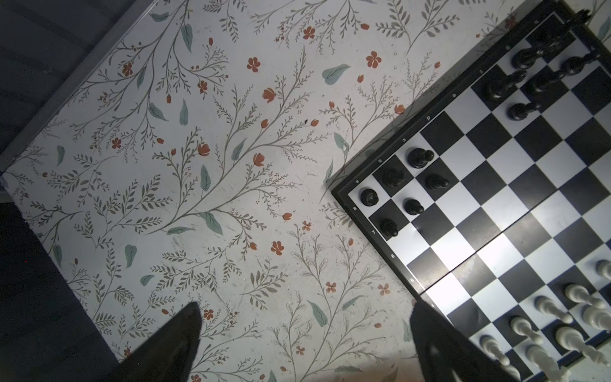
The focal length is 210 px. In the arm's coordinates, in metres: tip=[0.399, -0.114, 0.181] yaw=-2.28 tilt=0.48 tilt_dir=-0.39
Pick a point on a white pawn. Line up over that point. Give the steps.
White pawn: pixel (520, 325)
Going straight down, the gripper lands at: (326, 234)
Gap right in the picture ≈ 0.196 m
Gap up in the picture ≈ -0.078 m
Picture right, in the arm's axes = (cos(yaw), sin(yaw)) = (cos(-2.28), sin(-2.28)) = (-0.651, -0.759)
Picture up, in the arm's axes = (-sin(yaw), cos(yaw)) = (0.759, -0.651)
Move = gap right × picture right + gap up × picture up = 0.196 × (-0.651, -0.759) + (-0.078) × (0.759, -0.651) = (-0.187, -0.098) m
Target = tip + move = (0.399, -0.114) + (-0.187, -0.098) = (0.212, -0.212) m
Distance to move = √((-0.187)² + (-0.098)²) = 0.211 m
Lined up before the move (within 0.02 m)? 0.211 ≥ 0.02, so no
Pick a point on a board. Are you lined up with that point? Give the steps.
Board: pixel (508, 236)
Going straight down, the gripper lands at: (326, 234)
Gap right in the picture ≈ 0.187 m
Gap up in the picture ≈ 0.003 m
Picture right, in the arm's axes = (cos(yaw), sin(yaw)) = (cos(-2.28), sin(-2.28)) = (-0.651, -0.759)
Picture up, in the arm's axes = (-sin(yaw), cos(yaw)) = (0.759, -0.651)
Move = gap right × picture right + gap up × picture up = 0.187 × (-0.651, -0.759) + 0.003 × (0.759, -0.651) = (-0.119, -0.144) m
Target = tip + move = (0.399, -0.114) + (-0.119, -0.144) = (0.280, -0.258) m
Distance to move = √((-0.119)² + (-0.144)²) = 0.187 m
Lined up (within 0.02 m)? 0.187 ≥ 0.02, so no
